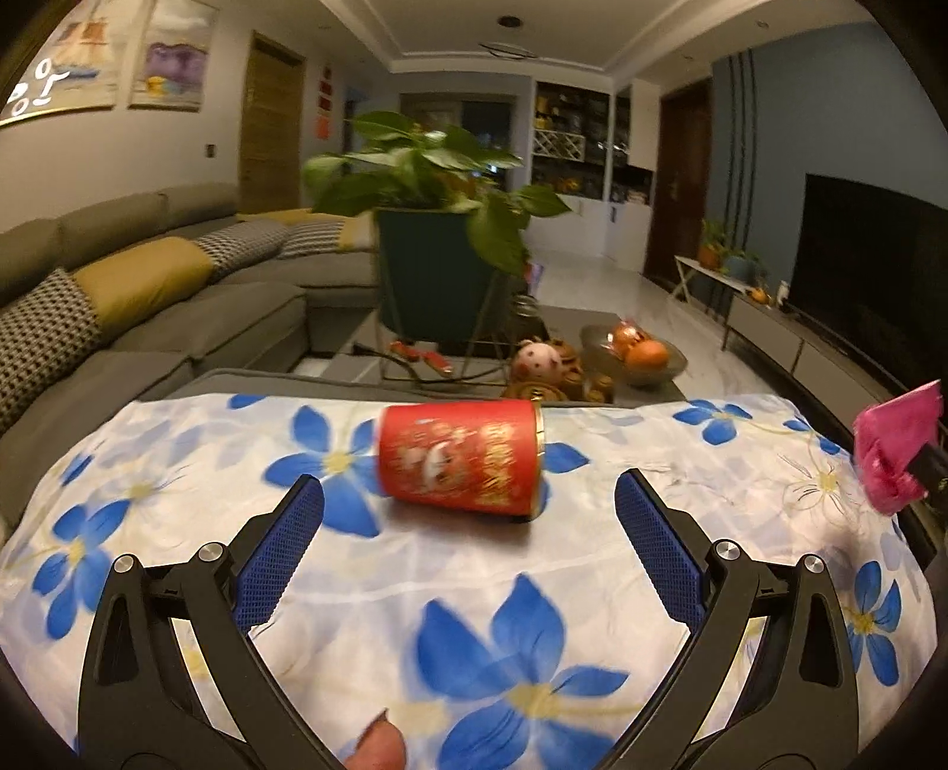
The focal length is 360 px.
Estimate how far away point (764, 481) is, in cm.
18.7
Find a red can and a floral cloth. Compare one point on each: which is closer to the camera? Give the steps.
Red can: pixel (468, 455), depth ≈ 16.8 cm
Floral cloth: pixel (508, 645), depth ≈ 11.4 cm
Depths: 11.4 < 16.8
Closer to the camera: floral cloth
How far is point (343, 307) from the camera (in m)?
1.30
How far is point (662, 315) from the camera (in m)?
2.33
